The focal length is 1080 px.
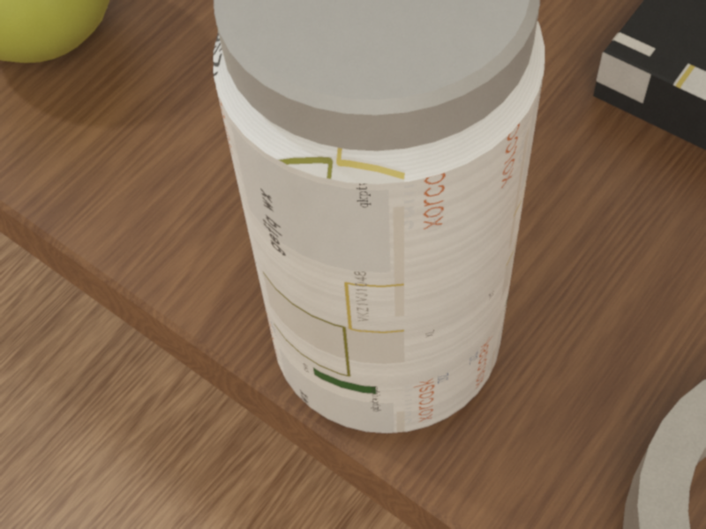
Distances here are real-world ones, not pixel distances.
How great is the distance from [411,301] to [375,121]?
2.56 inches

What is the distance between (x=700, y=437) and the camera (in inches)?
11.82

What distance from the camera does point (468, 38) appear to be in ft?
0.686

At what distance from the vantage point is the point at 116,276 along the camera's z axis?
1.195ft

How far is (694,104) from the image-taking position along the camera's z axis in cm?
36.7

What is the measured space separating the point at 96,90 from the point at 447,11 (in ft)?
0.745

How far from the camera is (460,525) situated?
1.032 feet

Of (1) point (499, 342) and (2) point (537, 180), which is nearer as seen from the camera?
(1) point (499, 342)

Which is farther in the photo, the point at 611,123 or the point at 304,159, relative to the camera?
the point at 611,123

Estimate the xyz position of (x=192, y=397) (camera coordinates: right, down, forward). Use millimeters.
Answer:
(-186, 154, 1257)

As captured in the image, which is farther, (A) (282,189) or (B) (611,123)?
(B) (611,123)

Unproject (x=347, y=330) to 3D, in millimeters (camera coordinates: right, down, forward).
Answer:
(-1, 16, 272)

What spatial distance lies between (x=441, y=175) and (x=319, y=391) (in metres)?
0.113

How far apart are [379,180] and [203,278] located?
15.8 centimetres

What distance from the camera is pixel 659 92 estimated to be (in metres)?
0.373

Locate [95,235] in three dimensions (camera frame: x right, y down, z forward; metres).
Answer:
(-0.089, -0.010, 0.373)

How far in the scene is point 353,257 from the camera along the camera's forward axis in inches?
9.49

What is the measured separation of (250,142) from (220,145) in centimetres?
17.0

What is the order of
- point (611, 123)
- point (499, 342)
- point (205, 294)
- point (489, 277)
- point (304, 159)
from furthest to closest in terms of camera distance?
point (611, 123), point (205, 294), point (499, 342), point (489, 277), point (304, 159)

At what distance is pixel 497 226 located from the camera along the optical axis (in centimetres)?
25.1

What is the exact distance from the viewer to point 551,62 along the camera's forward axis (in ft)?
1.332

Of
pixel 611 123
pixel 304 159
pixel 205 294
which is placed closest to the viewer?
pixel 304 159
